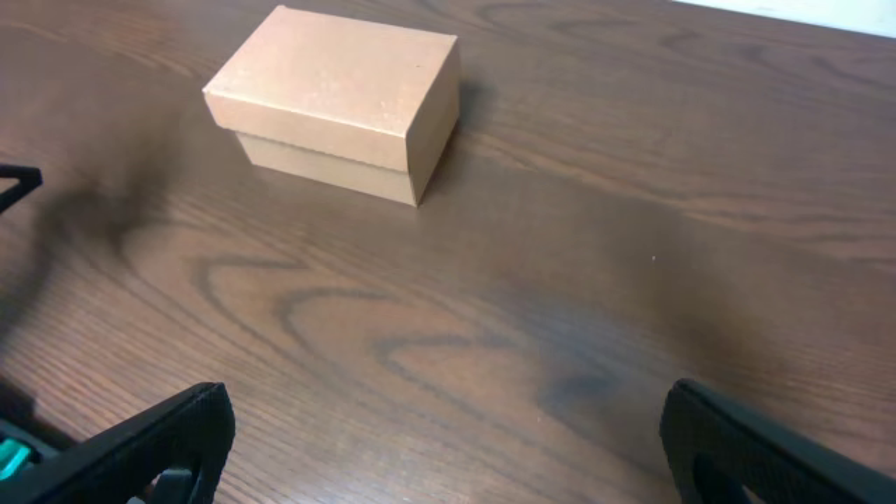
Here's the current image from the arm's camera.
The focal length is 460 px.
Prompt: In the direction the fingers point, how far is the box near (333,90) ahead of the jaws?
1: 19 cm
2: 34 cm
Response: 2: 34 cm

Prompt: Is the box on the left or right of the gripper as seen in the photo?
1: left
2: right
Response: 1: left

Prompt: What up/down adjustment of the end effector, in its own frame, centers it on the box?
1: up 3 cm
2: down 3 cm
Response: 1: up 3 cm

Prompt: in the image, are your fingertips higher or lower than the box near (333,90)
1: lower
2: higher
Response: 1: lower

